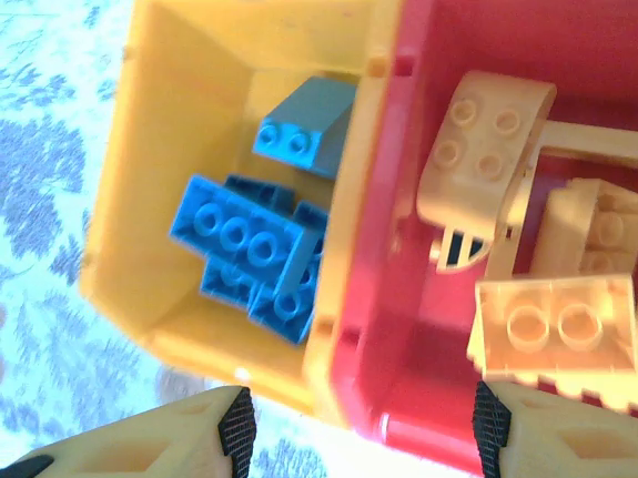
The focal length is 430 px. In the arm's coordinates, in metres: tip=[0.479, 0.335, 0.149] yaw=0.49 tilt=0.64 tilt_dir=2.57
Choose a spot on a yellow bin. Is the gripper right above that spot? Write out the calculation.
Yellow bin: pixel (223, 44)
Spot straight below the gripper: (446, 339)
Offset right in the image: about -0.099 m
Offset up in the image: about 0.146 m
Image right, in the arm's axes = (cos(yaw), sin(yaw)) = (cos(0.49), sin(0.49)) = (0.882, 0.471)
Image up, in the arm's axes = (-sin(yaw), cos(yaw)) = (-0.471, 0.882)
Move = offset right * image right + offset up * image up = -0.099 * (0.882, 0.471) + 0.146 * (-0.471, 0.882) = (-0.156, 0.082) m
Goal = tip + move = (0.479, 0.335) + (-0.156, 0.082) = (0.323, 0.417) m
Distance to move = sqrt((-0.156)^2 + 0.082^2) = 0.176 m
Lined up (within 0.02 m)? 0.176 >= 0.02, so no
